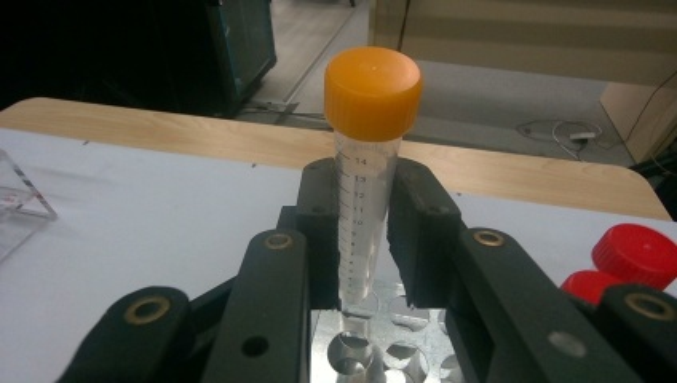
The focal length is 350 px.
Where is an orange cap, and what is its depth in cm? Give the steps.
Position in the image: (372, 75)
Edge pixels: (324, 94), (420, 94)
Size in pixels = 420 − 324 = 96 px
Real size ≈ 1.8 cm
Distance from the camera = focal length × real size ÷ size in pixels = 350 × 1.8 ÷ 96 = 6.6 cm
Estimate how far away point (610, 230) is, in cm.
11.4
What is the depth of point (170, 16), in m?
1.205
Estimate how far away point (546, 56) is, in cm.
124.7
